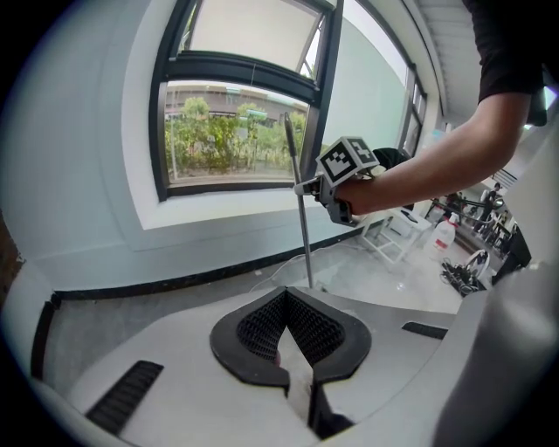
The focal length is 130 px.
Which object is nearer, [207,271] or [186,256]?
[186,256]

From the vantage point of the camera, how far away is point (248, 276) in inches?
27.49

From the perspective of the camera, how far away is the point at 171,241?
42.2 cm

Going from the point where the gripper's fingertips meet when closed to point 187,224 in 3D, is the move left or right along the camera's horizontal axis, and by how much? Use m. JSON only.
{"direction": "left", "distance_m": 0.358}

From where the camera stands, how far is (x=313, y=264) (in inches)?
32.91

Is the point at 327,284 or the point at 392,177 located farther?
the point at 327,284

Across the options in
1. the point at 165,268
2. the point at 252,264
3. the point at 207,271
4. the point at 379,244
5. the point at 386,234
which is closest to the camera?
the point at 165,268

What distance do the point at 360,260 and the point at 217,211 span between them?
3.331ft

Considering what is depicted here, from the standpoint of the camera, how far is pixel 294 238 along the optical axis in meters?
0.77

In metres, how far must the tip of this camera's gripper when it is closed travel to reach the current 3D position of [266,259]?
0.65

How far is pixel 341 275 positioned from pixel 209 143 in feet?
3.68

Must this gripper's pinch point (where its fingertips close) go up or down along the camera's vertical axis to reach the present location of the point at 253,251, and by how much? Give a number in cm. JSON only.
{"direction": "down", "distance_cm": 9.5}

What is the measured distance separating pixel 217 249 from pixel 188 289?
298 millimetres

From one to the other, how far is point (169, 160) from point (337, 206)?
834mm

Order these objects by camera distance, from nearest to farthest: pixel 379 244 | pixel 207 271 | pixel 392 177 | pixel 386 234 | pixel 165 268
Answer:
pixel 392 177 → pixel 165 268 → pixel 207 271 → pixel 379 244 → pixel 386 234

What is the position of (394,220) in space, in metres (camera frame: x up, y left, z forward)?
(0.037, -1.469, 1.429)

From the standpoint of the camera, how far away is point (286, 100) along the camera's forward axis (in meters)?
0.65

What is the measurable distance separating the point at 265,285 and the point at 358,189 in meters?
0.65

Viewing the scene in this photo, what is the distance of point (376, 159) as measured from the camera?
0.19 metres

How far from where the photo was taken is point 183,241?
0.45 metres

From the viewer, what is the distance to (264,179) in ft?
2.72

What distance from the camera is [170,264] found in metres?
0.46

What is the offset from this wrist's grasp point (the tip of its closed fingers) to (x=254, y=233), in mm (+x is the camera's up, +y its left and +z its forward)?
(5, 136, 494)

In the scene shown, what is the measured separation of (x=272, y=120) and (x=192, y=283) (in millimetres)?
1019

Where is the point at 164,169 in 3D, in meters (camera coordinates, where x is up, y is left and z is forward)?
(0.268, 0.589, 0.506)

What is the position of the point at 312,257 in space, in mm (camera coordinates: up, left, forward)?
(-243, -209, 891)

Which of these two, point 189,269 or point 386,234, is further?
point 386,234
